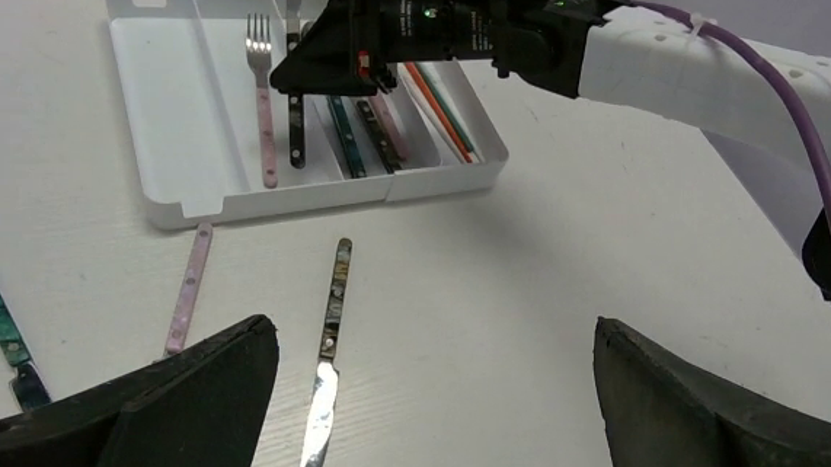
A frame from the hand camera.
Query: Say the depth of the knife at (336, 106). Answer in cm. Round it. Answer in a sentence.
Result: That's 58 centimetres.
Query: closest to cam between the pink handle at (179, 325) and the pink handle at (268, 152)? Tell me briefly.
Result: The pink handle at (179, 325), I think.
